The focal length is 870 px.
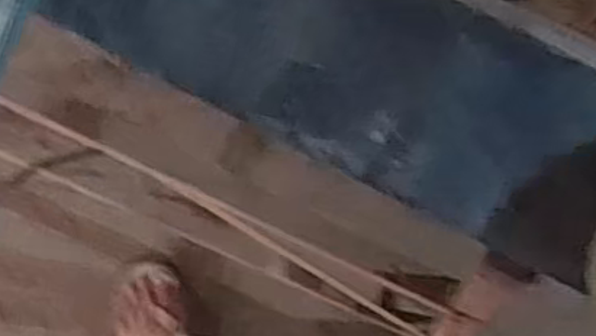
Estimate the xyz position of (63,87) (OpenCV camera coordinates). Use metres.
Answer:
(-0.346, -0.119, 1.261)

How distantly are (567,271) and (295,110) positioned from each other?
0.198 meters

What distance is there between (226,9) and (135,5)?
0.060 metres

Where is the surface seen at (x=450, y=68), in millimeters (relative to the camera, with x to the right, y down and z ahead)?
(95, -63, 566)

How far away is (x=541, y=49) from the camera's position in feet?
1.842

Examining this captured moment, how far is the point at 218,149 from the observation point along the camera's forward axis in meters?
1.214

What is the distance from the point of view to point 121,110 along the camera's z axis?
1.248 meters

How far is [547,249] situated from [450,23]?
0.512 ft

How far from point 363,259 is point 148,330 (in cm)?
36.4

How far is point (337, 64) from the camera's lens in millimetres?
565

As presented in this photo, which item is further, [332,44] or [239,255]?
[239,255]

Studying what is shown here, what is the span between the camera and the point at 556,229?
573 millimetres

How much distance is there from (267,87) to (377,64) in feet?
0.236

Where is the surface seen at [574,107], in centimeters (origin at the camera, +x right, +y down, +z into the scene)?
(17.1, -3.7, 56.6)

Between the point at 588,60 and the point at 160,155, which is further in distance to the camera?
the point at 160,155

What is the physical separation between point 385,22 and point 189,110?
70.4cm

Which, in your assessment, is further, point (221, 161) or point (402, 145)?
point (221, 161)

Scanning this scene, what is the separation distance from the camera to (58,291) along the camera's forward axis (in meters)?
1.301

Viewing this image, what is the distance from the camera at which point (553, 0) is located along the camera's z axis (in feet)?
2.574

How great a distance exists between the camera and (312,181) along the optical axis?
1.147 m

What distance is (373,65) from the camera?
1.850ft
